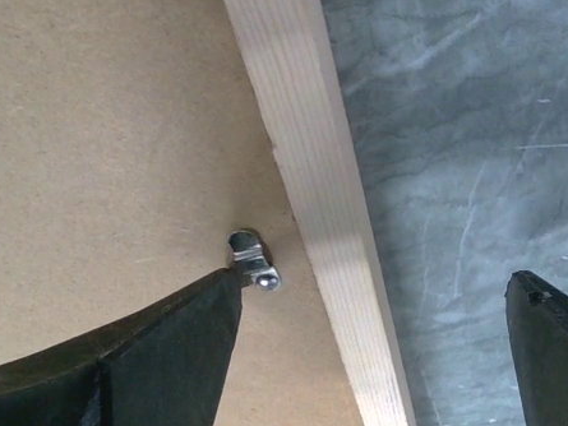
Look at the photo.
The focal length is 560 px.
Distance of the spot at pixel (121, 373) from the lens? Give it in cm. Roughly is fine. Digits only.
9
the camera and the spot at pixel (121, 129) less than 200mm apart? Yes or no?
yes
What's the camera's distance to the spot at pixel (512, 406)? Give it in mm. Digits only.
199
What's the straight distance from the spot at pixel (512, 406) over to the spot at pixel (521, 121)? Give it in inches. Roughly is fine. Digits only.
5
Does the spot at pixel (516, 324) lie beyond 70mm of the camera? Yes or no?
yes
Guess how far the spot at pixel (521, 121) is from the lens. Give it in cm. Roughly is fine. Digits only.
13
